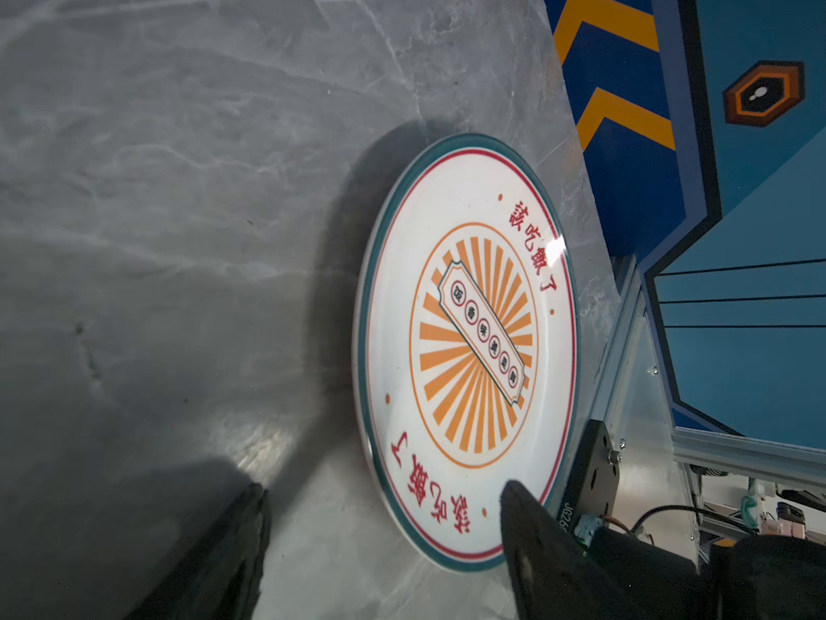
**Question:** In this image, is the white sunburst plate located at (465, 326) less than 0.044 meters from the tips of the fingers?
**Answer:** No

